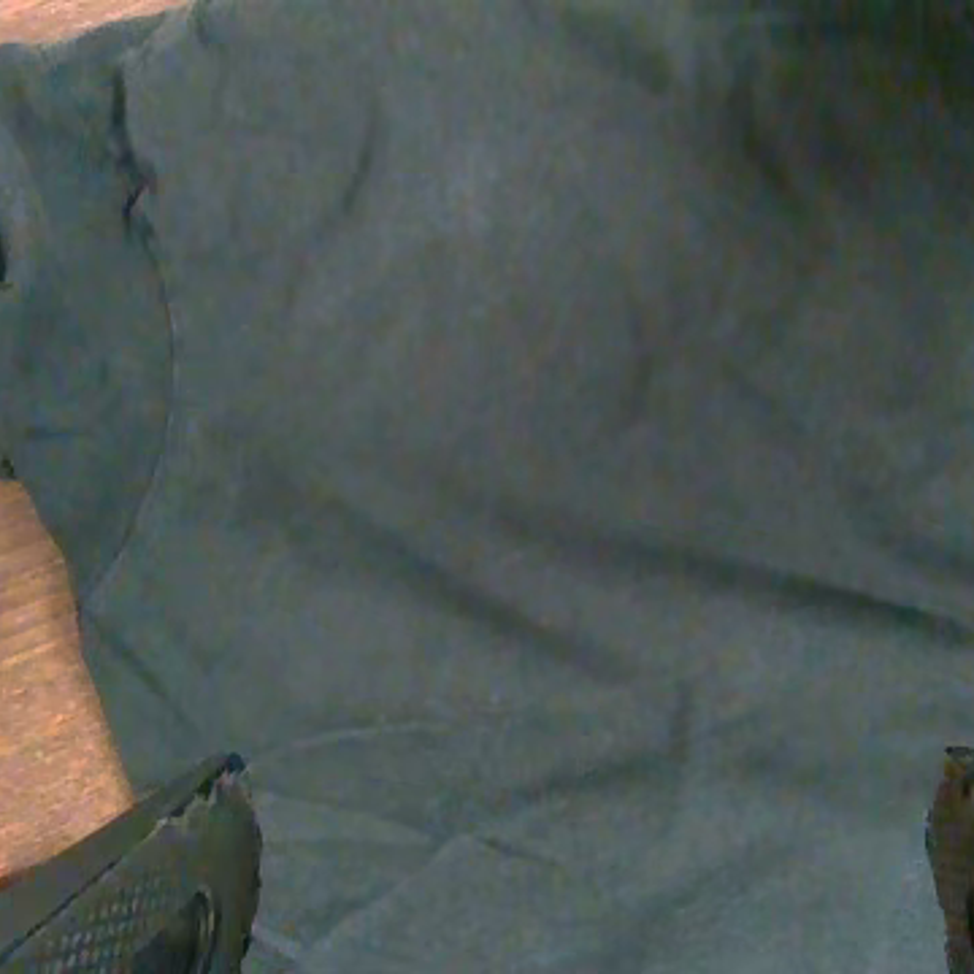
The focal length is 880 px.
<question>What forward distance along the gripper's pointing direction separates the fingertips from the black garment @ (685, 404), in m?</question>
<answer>Approx. 0.212 metres.</answer>
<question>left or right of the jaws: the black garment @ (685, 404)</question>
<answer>Right.</answer>
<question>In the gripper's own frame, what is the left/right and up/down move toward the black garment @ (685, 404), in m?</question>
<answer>Right by 0.029 metres and down by 0.034 metres.</answer>
